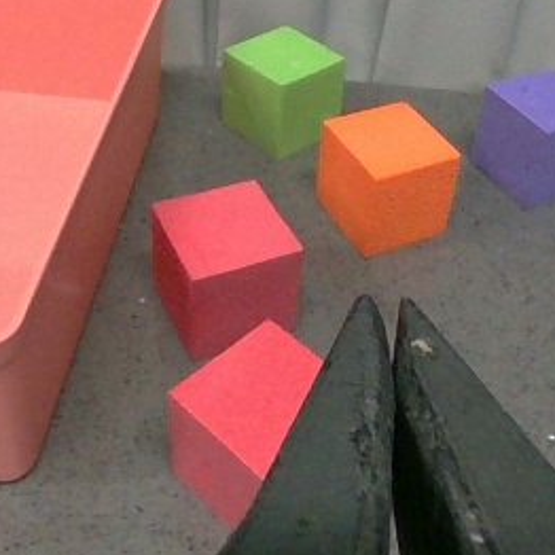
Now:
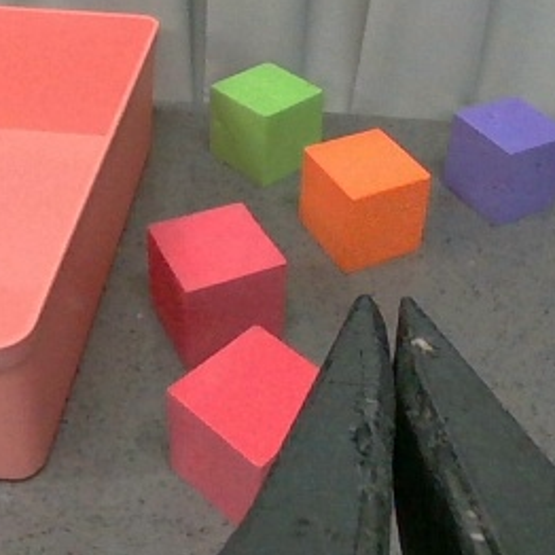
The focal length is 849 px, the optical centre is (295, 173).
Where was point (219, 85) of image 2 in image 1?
[232, 50]
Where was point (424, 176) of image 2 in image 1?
[453, 156]
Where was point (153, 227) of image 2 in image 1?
[159, 206]
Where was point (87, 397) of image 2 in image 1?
[84, 389]
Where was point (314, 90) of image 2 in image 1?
[335, 57]
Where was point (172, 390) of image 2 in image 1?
[175, 393]
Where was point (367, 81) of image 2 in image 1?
[392, 49]
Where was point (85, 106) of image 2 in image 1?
[90, 70]
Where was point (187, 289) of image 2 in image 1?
[194, 277]
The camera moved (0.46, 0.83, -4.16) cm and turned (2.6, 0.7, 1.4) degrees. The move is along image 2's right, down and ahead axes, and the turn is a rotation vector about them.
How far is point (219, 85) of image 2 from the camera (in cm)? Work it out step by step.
Same point in image 1: (232, 50)
Lens distortion: small
With the camera's turn undone = (232, 50) rotated by (-2.6, -0.7, -1.4) degrees = (219, 91)
Parallax in y = 91 - 85 = 6 px, too small to triangulate
Estimated depth ~ 61.6 cm
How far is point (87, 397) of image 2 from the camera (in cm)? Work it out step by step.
Same point in image 1: (84, 389)
Lens distortion: small
With the camera's turn undone = (84, 389) rotated by (-2.6, -0.7, -1.4) degrees = (76, 437)
Parallax in y = 437 - 397 = 40 px
Pixels from centre = 437 - 173 = 264 px
Depth = (focal length * move down - pixels from centre * move ahead) / parallax = (849 * 0.83 - 264 * (-4.16)) / 40 = (704.67 - (-1098.24)) / 40 = 1802.91 / 40 = 45.1 cm
